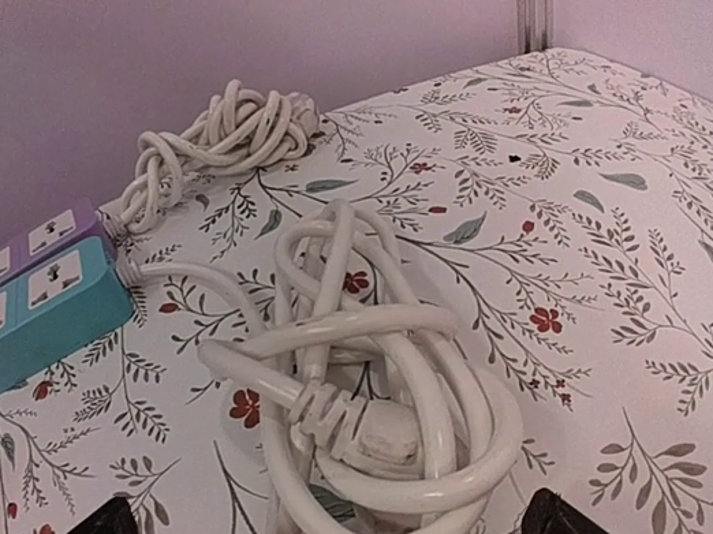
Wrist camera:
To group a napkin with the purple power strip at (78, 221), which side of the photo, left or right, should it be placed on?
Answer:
left
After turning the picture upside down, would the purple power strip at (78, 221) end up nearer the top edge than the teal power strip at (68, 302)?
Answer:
no
